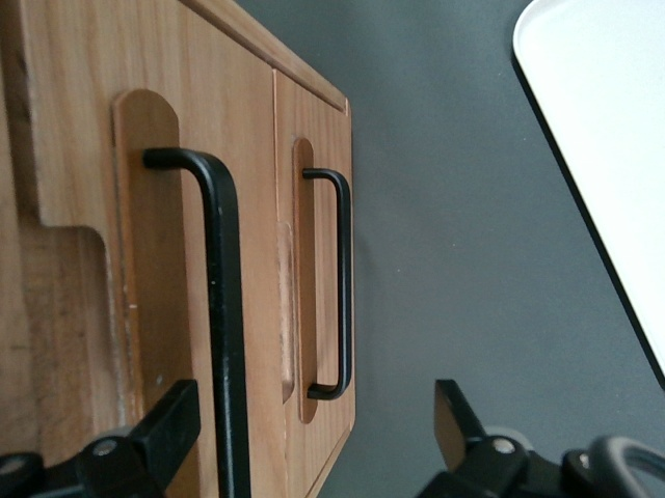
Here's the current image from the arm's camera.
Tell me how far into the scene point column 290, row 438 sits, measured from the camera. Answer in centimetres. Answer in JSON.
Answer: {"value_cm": 27.4}
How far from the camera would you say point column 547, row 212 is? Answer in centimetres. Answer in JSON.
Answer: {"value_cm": 35.0}
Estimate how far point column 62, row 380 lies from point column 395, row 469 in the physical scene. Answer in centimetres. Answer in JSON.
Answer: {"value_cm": 40.2}
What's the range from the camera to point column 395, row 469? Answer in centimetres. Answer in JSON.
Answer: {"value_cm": 43.2}
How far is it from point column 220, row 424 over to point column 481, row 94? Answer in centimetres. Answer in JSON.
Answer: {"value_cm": 33.7}
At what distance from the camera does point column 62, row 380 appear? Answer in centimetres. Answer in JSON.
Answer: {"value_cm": 11.4}
